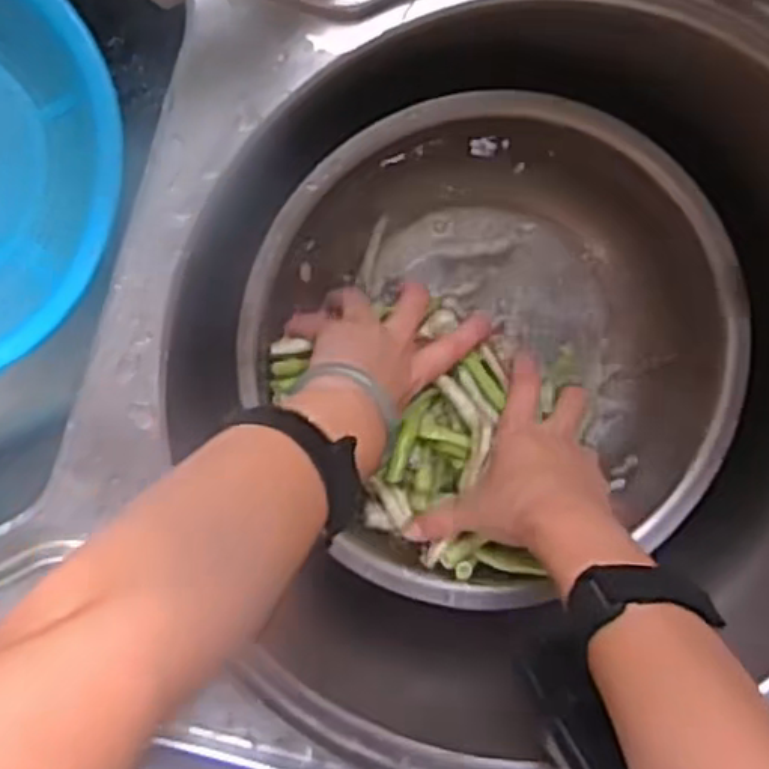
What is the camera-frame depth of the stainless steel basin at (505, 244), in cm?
57.8
